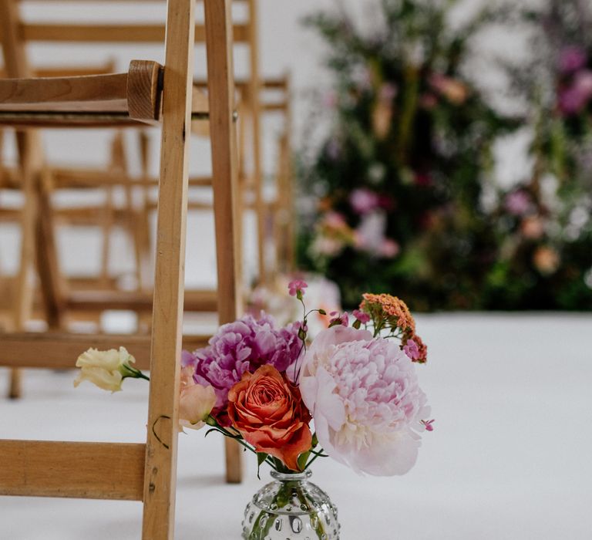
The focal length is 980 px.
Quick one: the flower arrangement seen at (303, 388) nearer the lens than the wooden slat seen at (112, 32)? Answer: Yep
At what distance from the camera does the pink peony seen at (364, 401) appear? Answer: Close to 85.7 cm.
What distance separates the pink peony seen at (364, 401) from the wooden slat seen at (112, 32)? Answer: About 91.6 cm apart.
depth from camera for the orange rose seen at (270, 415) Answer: About 88.8 cm.
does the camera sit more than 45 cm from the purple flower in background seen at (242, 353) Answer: Yep
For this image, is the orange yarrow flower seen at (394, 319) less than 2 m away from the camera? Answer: Yep
